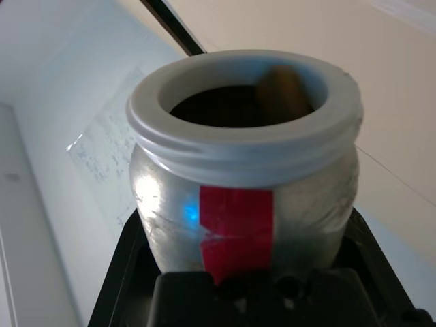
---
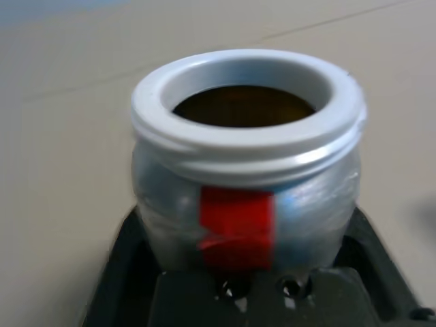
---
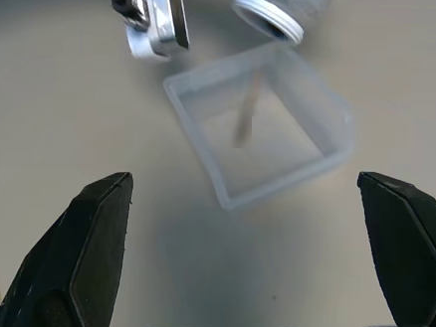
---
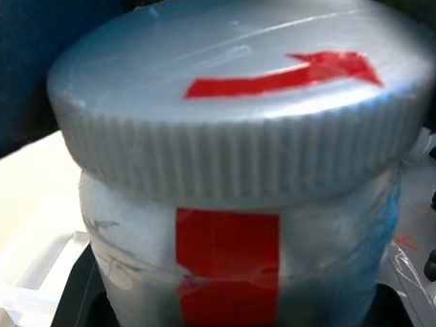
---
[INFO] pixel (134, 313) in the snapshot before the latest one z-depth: 23.1 cm.
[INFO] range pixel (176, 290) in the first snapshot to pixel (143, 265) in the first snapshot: 2.6 cm.
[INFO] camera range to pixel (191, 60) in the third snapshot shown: 37.3 cm.
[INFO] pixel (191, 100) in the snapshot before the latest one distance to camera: 33.8 cm.
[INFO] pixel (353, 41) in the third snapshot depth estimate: 38.0 cm.
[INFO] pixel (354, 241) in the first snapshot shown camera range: 7.7 cm.
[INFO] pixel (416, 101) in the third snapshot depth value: 32.7 cm.
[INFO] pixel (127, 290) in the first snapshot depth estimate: 7.3 cm.
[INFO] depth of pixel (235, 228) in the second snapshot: 6.2 cm.
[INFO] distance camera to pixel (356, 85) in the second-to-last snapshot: 34.3 cm.
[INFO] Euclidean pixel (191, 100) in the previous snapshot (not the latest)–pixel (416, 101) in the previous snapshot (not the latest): 18.9 cm.
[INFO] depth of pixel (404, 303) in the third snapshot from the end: 6.3 cm.
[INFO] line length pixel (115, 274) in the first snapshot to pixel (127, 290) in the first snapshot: 0.7 cm.
